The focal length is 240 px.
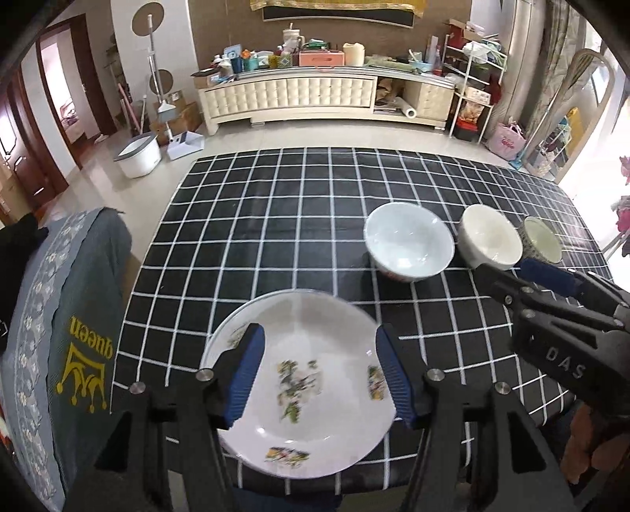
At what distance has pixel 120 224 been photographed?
1.571 ft

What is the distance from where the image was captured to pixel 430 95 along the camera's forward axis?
1.234 metres

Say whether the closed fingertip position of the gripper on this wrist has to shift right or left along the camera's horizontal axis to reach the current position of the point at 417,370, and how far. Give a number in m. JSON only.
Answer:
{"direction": "right", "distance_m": 0.036}

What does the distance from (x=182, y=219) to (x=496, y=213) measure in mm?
517

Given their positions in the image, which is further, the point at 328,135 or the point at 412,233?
the point at 328,135

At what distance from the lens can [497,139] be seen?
127.2 cm

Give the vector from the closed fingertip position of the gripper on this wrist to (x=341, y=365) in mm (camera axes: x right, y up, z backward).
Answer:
(23, -65, -91)

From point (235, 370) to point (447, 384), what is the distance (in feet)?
0.247

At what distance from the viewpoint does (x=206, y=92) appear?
112.6cm

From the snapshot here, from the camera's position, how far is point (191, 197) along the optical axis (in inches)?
15.50

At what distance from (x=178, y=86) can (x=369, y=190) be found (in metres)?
1.936

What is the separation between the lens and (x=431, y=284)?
0.296 meters

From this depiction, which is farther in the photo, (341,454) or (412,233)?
(412,233)

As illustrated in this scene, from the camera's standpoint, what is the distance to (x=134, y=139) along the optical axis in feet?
3.780

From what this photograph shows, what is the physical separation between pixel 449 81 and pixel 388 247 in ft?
5.598

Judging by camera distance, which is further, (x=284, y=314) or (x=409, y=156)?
(x=409, y=156)

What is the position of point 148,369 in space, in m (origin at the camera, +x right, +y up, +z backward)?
(-0.214, -0.133, -0.228)

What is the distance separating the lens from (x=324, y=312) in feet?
0.774

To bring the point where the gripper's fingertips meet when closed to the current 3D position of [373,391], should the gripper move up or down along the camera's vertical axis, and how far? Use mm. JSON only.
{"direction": "down", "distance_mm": 85}

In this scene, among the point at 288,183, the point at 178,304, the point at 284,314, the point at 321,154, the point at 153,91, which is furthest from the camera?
the point at 153,91

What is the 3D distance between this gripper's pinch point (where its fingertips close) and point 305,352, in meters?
0.112

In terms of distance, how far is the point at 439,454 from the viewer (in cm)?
3.9

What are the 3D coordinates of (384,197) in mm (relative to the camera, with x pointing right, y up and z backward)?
(111, 113, -387)

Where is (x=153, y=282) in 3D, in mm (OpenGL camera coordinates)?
(-243, -27, -296)

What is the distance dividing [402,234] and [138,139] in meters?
1.764

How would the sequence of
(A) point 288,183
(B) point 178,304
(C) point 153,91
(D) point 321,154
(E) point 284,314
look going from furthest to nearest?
1. (C) point 153,91
2. (D) point 321,154
3. (A) point 288,183
4. (B) point 178,304
5. (E) point 284,314

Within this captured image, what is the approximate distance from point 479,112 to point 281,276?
190.2 cm
